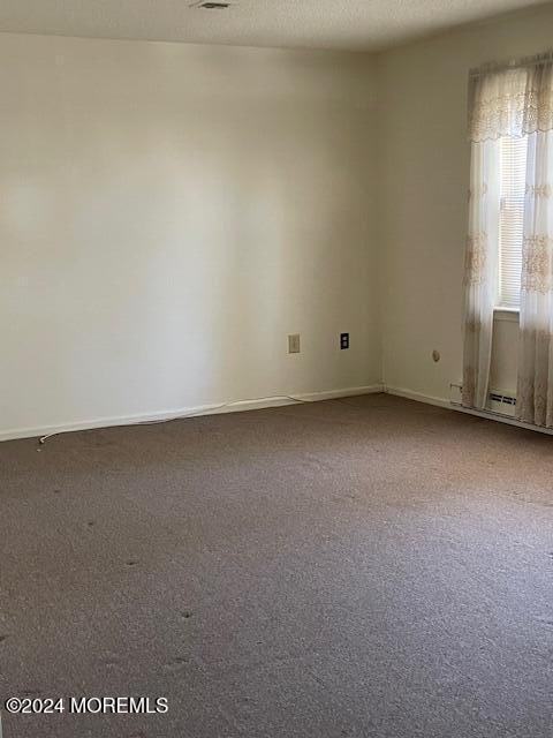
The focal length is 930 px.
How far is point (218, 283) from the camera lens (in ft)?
18.7

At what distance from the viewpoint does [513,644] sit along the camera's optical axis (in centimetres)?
276

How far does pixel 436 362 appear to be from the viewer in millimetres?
5859

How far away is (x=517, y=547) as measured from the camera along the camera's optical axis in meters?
3.51

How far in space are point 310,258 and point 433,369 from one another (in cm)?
106

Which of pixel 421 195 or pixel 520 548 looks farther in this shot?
pixel 421 195

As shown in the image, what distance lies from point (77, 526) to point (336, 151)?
3.21 metres

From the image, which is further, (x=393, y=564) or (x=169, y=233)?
(x=169, y=233)

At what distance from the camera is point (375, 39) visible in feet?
18.0

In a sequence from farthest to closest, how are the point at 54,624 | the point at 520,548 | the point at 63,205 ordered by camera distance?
the point at 63,205, the point at 520,548, the point at 54,624

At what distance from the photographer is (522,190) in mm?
5113

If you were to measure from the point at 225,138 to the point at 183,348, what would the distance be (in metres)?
1.29

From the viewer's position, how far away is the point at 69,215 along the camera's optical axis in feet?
17.2

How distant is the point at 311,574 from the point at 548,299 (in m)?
2.33

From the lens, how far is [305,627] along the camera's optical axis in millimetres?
2889

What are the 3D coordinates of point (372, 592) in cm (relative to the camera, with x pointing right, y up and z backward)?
(32, -75, -314)

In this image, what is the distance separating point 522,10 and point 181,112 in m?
1.97

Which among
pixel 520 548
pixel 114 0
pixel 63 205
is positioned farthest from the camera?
pixel 63 205

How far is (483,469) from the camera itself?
4484 mm

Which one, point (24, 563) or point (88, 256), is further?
point (88, 256)

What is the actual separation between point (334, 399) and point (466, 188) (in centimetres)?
159

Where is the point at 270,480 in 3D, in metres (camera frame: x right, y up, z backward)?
(-0.03, -0.53, -4.41)

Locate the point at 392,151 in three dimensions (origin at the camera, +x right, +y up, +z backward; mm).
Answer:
(749, 1405, -6023)
